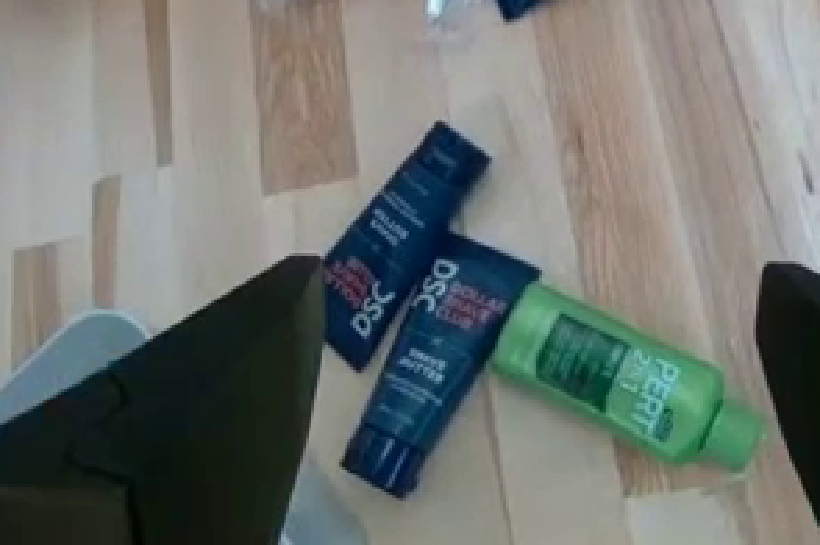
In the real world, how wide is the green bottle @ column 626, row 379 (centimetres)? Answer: 3.5 centimetres
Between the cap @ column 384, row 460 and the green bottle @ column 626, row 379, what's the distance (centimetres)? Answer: 9.3 centimetres
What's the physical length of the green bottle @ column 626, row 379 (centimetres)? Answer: 9.5 centimetres
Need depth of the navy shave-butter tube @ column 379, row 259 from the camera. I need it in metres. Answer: 0.367 metres
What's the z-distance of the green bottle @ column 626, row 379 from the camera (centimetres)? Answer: 32.0 centimetres
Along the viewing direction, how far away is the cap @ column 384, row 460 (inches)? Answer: 13.0 inches
